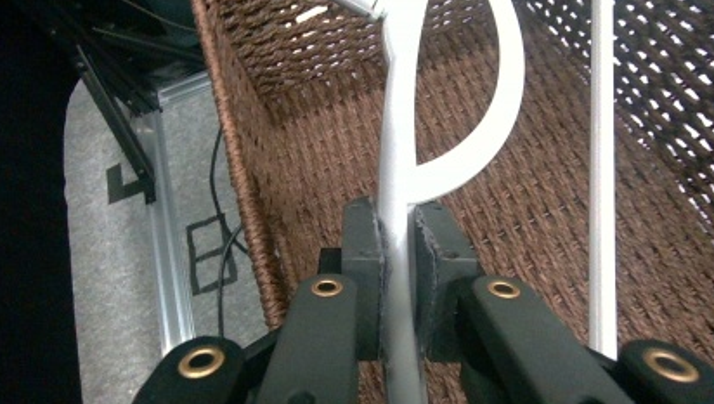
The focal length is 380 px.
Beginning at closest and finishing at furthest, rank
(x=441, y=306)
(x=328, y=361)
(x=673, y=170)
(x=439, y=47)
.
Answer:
(x=328, y=361), (x=441, y=306), (x=673, y=170), (x=439, y=47)

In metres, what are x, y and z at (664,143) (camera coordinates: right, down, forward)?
(0.226, -0.043, 0.274)

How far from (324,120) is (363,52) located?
0.228 ft

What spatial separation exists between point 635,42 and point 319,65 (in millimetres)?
239

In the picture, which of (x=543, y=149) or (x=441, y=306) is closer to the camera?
(x=441, y=306)

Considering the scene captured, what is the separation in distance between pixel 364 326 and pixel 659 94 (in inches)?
11.75

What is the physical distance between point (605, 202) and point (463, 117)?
20.8cm

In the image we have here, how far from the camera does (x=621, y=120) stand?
0.30 metres

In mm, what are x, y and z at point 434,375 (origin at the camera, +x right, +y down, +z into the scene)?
(52, 116, 250)

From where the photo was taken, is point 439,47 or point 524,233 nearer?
point 524,233

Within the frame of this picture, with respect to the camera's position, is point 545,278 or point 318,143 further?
point 318,143

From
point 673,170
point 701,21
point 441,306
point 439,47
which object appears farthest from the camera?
point 439,47

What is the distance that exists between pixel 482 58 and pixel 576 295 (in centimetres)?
20.7

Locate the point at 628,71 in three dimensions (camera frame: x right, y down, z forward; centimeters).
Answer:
(20.4, -9.8, 28.0)

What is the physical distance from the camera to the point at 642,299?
0.25m

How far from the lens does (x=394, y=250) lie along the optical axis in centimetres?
9.6

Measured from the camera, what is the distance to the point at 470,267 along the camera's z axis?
0.256ft

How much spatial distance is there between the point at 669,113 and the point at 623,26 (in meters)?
0.07

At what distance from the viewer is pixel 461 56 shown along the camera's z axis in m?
0.33

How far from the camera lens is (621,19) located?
267 millimetres

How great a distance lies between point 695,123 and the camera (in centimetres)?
24.6

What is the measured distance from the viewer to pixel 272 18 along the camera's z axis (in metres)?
0.28

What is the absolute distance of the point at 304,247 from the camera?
285 millimetres
